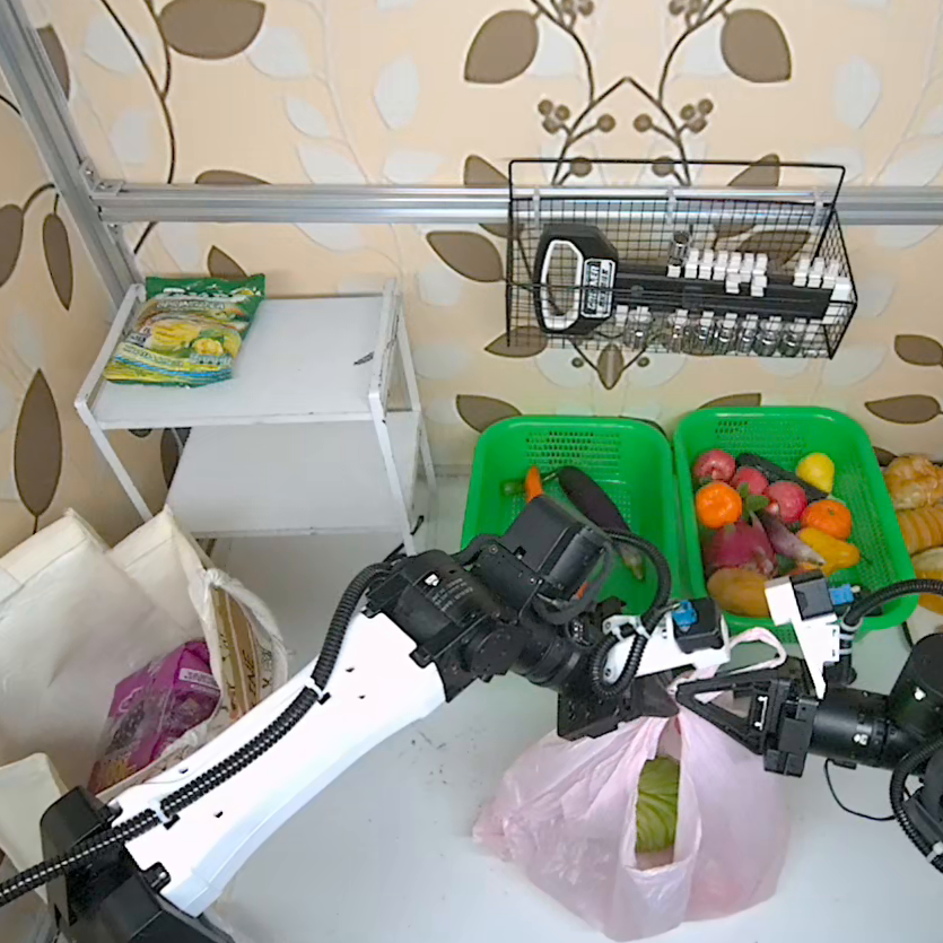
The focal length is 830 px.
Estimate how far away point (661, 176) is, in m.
0.922
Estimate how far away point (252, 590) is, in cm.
78.6
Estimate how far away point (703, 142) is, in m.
0.893
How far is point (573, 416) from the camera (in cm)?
118.2
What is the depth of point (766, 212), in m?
0.921
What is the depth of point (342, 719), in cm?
45.8
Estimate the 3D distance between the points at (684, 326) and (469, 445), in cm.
40.4
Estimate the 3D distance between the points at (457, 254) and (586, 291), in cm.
21.4
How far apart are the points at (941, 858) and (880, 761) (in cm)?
7.5
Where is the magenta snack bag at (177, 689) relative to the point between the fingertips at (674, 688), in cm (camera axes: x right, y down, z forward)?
-47.6, 2.9, 17.3
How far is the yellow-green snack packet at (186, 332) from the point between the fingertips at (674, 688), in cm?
61.1
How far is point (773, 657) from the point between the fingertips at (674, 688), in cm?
8.1
